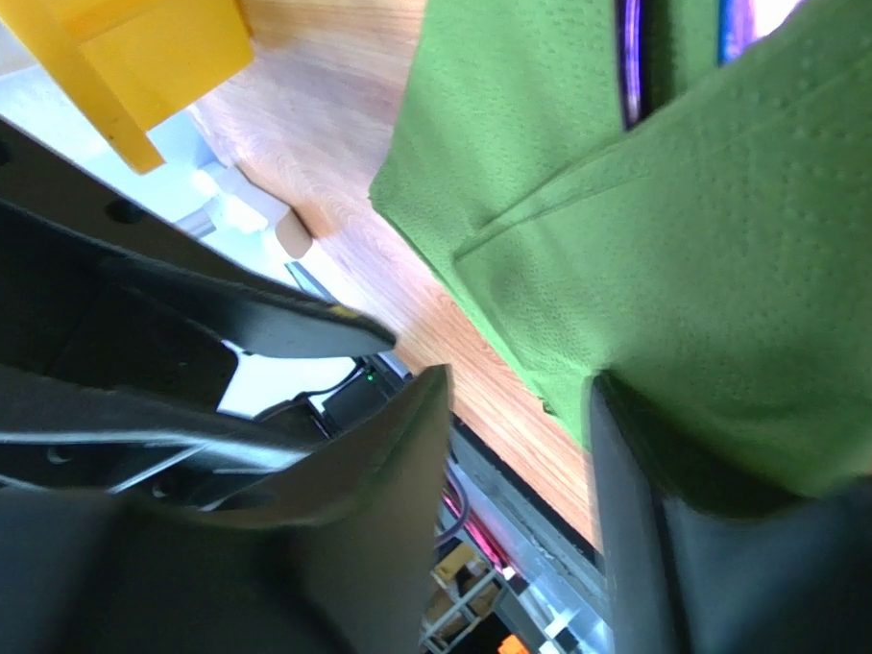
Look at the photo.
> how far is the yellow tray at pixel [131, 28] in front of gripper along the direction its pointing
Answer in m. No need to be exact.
0.11 meters
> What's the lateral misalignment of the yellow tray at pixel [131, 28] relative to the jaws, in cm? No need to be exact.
left: 12 centimeters
